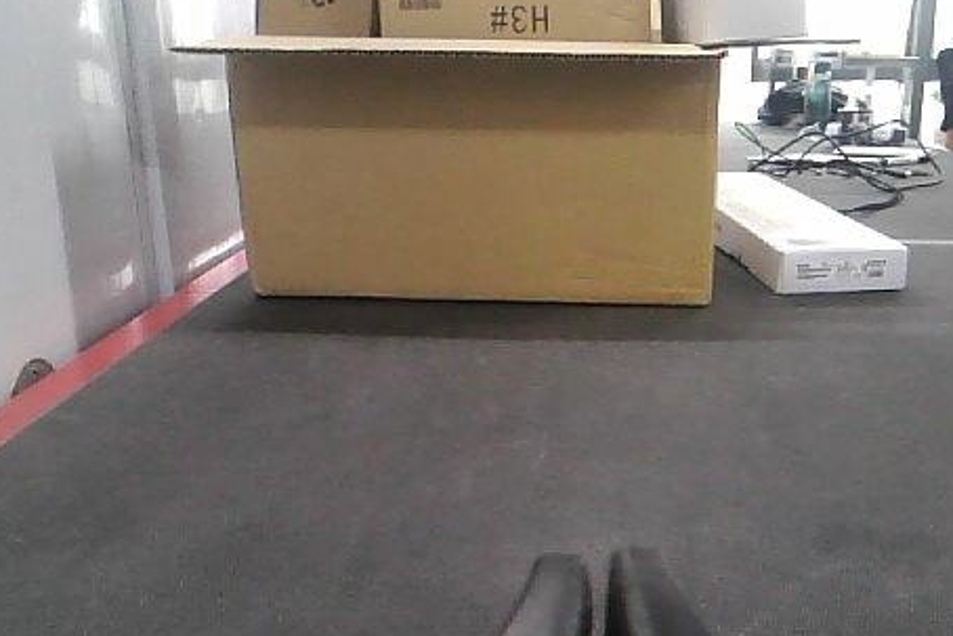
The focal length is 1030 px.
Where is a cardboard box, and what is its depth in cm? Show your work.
Pixel: (410, 166)
Edges: (237, 165), (714, 174)
Size in pixels = sqrt((714 - 237)**2 + (174 - 165)**2) = 477 px
True size ~ 43.6 cm
Distance = focal length * true size / size in pixels = 1030 * 43.6 / 477 = 94.1 cm
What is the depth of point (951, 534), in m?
0.551
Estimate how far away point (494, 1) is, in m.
0.946
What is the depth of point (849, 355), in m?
0.857
